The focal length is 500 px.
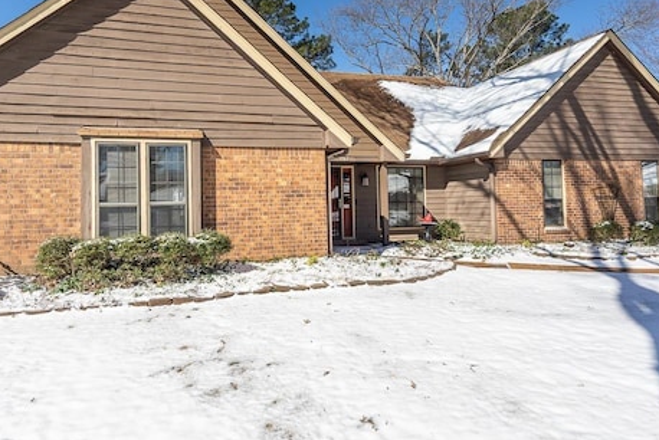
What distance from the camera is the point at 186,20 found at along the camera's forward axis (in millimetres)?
9020

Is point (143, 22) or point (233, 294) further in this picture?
point (143, 22)

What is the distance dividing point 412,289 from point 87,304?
4.66 metres

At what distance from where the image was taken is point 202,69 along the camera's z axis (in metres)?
9.12

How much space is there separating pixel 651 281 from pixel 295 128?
6857 millimetres

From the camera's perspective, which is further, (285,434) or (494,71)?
(494,71)

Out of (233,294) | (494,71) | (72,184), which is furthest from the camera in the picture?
(494,71)

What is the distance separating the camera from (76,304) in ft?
20.9

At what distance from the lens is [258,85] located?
31.2 feet

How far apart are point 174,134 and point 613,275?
8.41 meters

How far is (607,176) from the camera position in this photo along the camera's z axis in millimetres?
15093

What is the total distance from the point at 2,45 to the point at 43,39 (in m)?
0.65

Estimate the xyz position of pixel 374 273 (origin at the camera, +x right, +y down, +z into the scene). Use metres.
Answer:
(0.77, 0.92, 8.76)

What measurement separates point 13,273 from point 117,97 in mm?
3460

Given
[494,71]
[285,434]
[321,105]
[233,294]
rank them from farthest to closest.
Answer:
[494,71], [321,105], [233,294], [285,434]

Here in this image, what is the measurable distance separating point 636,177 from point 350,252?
31.3 feet

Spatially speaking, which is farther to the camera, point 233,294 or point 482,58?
point 482,58

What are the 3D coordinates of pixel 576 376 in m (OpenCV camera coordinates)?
(2.10, 1.32, 4.48)

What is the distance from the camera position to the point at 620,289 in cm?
817

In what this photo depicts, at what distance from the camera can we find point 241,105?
9399 mm

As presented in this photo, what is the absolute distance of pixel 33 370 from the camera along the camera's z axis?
426 centimetres

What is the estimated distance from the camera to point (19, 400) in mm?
3695

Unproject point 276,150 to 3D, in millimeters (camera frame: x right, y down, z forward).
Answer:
(-1056, -1393, 9760)
